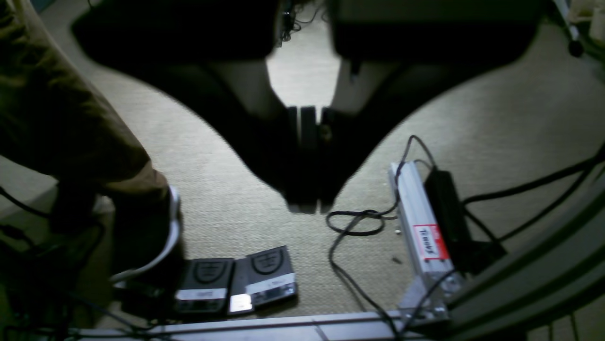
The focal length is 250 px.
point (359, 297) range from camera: 52 centimeters.
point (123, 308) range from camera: 51 centimeters.
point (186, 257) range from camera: 59 centimeters.
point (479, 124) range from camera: 82 centimeters.
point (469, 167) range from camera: 72 centimeters.
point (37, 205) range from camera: 71 centimeters.
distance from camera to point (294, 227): 63 centimeters.
